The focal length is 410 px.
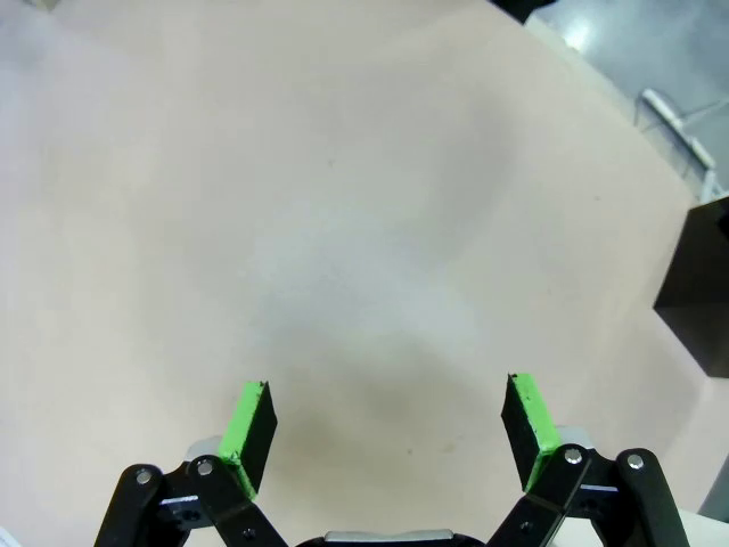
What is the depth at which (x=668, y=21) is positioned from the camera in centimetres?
134.3

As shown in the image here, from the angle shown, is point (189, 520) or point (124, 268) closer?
point (189, 520)

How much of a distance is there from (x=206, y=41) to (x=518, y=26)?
25.0 cm

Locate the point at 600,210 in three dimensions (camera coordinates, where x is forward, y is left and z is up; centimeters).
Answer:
(27.7, -17.9, 5.6)

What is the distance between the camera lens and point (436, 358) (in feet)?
0.83

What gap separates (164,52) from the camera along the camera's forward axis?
0.812 ft

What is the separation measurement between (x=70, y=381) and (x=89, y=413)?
0.083ft

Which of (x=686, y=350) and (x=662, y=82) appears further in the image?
(x=662, y=82)

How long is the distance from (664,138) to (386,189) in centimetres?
165.7

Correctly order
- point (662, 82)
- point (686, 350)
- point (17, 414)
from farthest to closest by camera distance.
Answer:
point (662, 82) > point (686, 350) > point (17, 414)

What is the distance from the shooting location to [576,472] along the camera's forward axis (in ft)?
0.28

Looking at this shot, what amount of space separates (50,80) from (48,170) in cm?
8.5

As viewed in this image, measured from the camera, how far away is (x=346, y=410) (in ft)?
0.80

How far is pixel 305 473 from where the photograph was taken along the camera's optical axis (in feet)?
0.78

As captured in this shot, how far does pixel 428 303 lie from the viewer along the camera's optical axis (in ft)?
0.84

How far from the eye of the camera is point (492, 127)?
0.890ft

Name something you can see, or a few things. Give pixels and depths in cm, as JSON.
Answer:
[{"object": "black box", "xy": [697, 290], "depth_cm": 23.5}]

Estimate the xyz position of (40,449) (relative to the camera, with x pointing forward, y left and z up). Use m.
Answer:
(0.214, 0.233, -0.119)
